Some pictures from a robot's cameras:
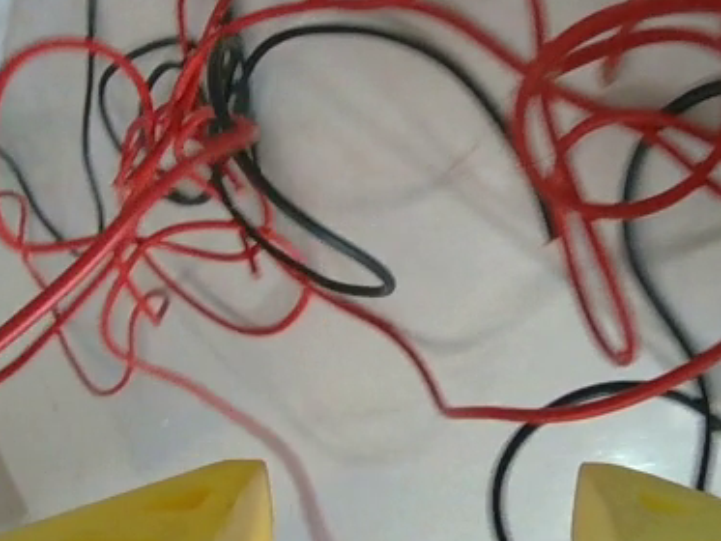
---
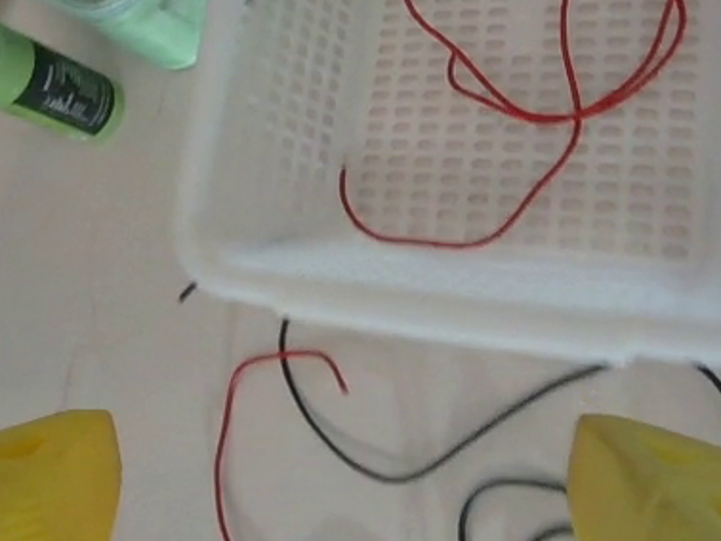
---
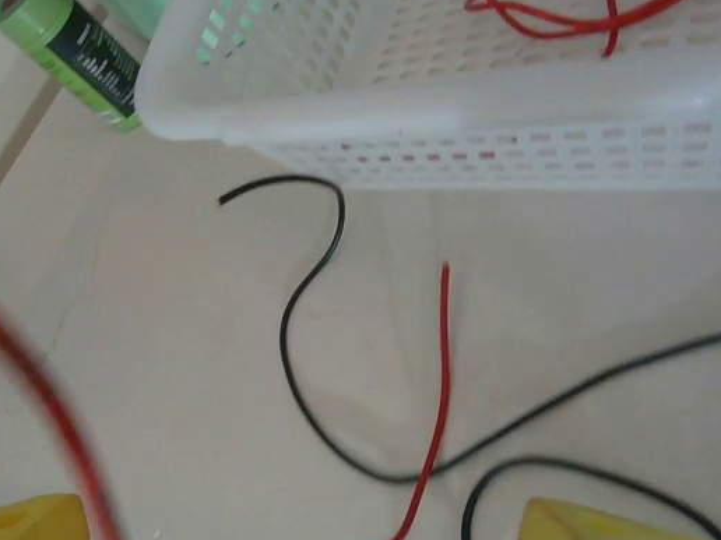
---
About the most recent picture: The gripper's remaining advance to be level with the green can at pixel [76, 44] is 33.0 cm.
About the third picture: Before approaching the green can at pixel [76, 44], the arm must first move 14.8 cm to the left and 7.8 cm up.
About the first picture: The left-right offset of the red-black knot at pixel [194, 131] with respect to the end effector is 8.1 cm to the left.
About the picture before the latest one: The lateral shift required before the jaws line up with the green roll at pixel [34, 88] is 18.4 cm to the left.
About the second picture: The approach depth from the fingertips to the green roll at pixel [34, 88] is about 35.6 cm.
